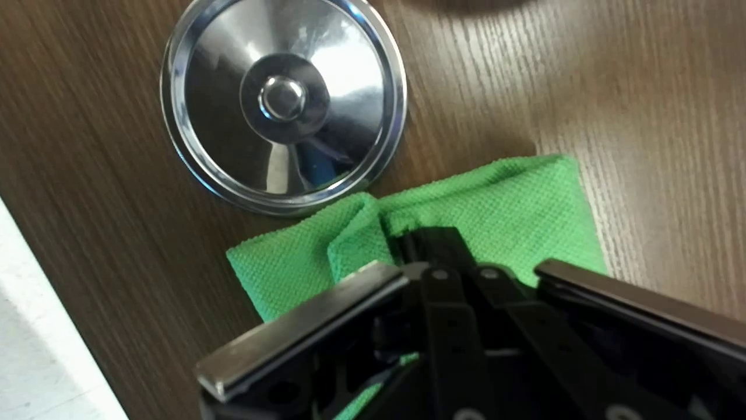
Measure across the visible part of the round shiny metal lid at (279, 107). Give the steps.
Actual span ≈ 10.0 cm
Opposite edges: (162, 107), (405, 107)
Span in the image = 405 - 162 = 243 px
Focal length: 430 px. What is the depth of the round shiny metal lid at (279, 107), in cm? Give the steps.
Depth = focal length · actual span / span in the image = 430 · 10.0 / 243 = 17.7 cm
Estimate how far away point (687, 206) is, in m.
0.194
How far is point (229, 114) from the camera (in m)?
0.178
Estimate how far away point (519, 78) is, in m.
0.179
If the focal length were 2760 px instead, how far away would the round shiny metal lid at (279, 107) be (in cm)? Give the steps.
Depth = focal length · actual span / span in the image = 2760 · 10.0 / 243 = 113.6 cm
